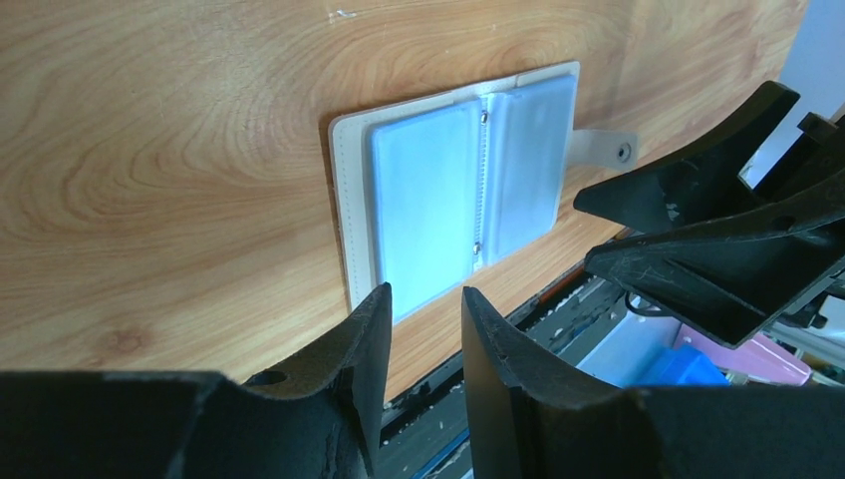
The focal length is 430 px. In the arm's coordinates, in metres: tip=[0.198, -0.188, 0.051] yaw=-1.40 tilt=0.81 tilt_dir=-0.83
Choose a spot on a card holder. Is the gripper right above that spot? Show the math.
Card holder: at (449, 160)
Spot straight below the gripper: (355, 246)
Gap right in the picture ~ 0.049 m
Gap up in the picture ~ 0.028 m
Picture right, in the arm's axes = (cos(yaw), sin(yaw)) = (cos(-1.40), sin(-1.40)) = (0.170, -0.985)
Picture up, in the arm's axes = (-sin(yaw), cos(yaw)) = (0.985, 0.170)
Move = gap right * picture right + gap up * picture up = 0.049 * (0.170, -0.985) + 0.028 * (0.985, 0.170) = (0.036, -0.044) m
Target = tip + move = (0.198, -0.188) + (0.036, -0.044) = (0.234, -0.232) m
Distance to move = sqrt(0.036**2 + (-0.044)**2) = 0.057 m
Lined up (within 0.02 m)? 0.057 >= 0.02, so no
